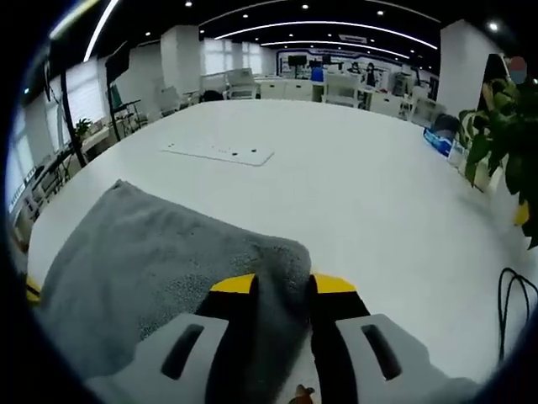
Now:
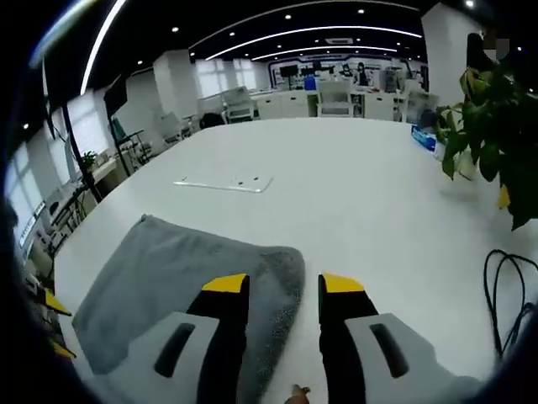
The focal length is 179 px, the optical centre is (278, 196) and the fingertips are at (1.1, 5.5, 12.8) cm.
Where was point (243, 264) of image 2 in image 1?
[228, 253]
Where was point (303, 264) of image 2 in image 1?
[310, 263]
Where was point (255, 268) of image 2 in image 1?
[244, 260]
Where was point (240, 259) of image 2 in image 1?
[225, 247]
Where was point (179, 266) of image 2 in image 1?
[146, 246]
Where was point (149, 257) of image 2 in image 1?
[113, 231]
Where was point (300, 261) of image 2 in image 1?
[307, 260]
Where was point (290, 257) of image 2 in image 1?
[294, 251]
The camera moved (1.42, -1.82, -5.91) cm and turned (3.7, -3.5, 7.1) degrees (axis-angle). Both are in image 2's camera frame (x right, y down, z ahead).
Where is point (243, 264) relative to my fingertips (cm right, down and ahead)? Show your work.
Match in image 1: (228, 253)
Lens distortion: small
Without the rotation = (228, 253) rotated by (-3.7, 3.5, -7.1) degrees = (247, 270)
Shift in y = 270 - 264 = 6 px, too small to triangulate
Depth ≈ 20.8 cm
Right of the camera ≈ -4.4 cm
Down from the camera ≈ 8.5 cm
Offset = (right, down, depth) - fingertips = (-4.4, 8.5, 20.8) - (1.1, 5.5, 12.8) = (-5.5, 3.0, 8.0) cm
Would the fingertips close on that exact spot? no
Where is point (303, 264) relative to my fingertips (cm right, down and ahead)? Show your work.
Match in image 1: (310, 263)
Lens distortion: small
Without the rotation = (310, 263) rotated by (-3.7, 3.5, -7.1) degrees = (332, 272)
Shift in x = 332 - 303 = 29 px
Pixels from centre = 332 - 278 = 54 px
Depth = (focal length × move right - pixels from centre × move ahead) / shift = (179 × 1.42 - 54 × (-5.91)) / 29 = (254.18 - (-319.14)) / 29 = 573.32 / 29 = 19.8 cm
Right of the camera ≈ 3.0 cm
Down from the camera ≈ 8.1 cm
Offset = (right, down, depth) - fingertips = (3.0, 8.1, 19.8) - (1.1, 5.5, 12.8) = (1.9, 2.6, 7.0) cm
Would the fingertips close on that exact spot? no
